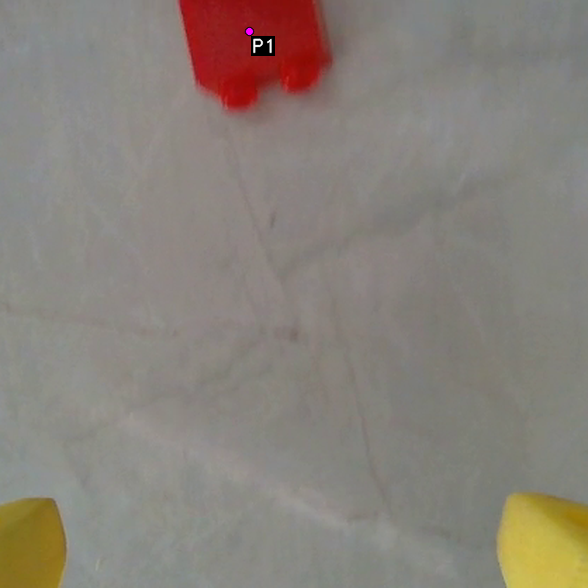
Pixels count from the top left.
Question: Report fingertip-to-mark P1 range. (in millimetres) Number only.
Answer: 108

